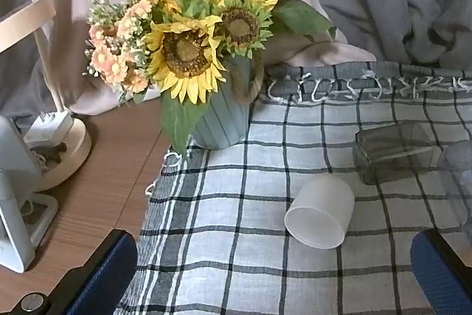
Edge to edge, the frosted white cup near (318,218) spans 0.06 meters.
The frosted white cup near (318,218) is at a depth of 0.34 meters.
